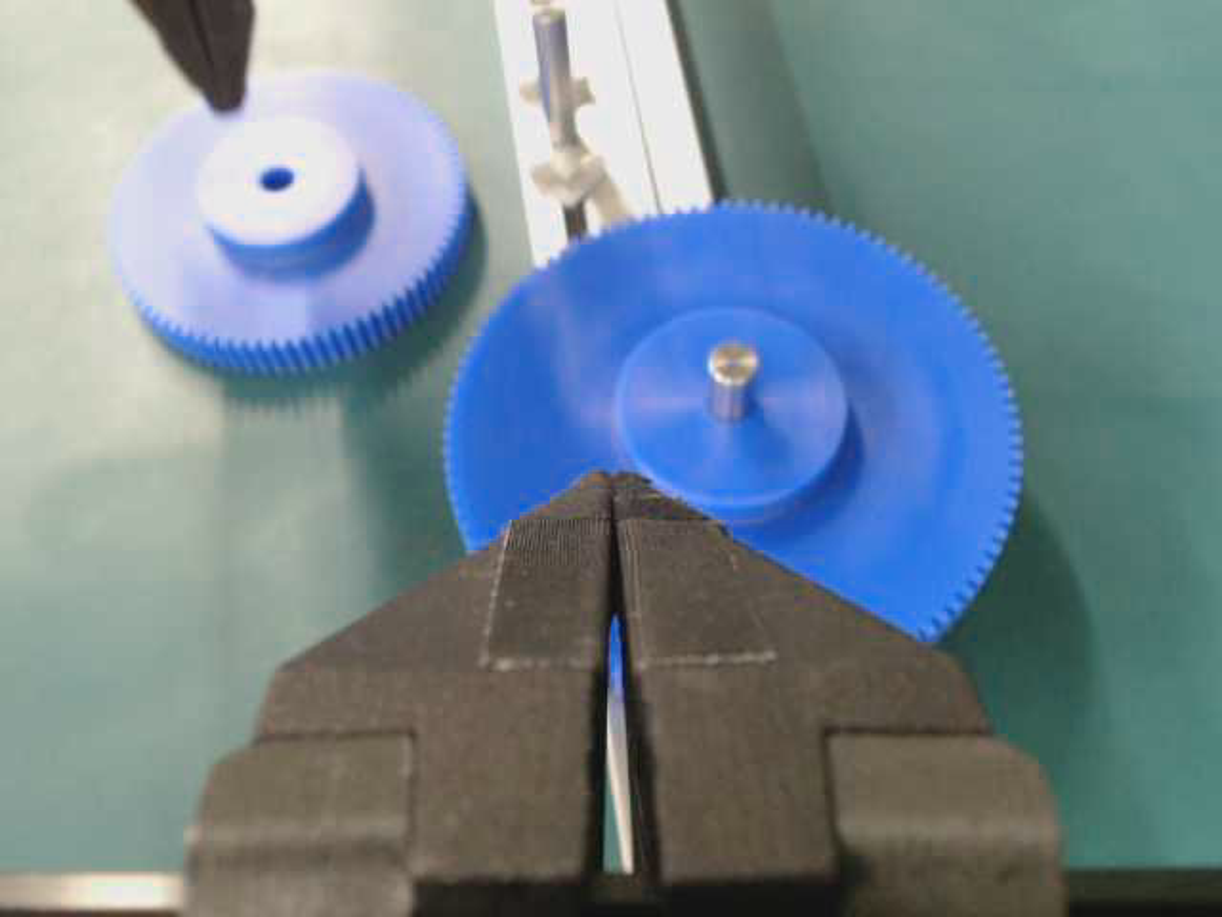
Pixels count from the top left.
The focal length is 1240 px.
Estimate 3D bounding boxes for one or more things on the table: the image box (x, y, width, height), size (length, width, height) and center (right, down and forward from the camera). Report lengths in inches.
1. small blue gear: [109, 73, 363, 301]; [4.6, 4.4, 0.9]; [-4.1, -3.2, 15.9] in

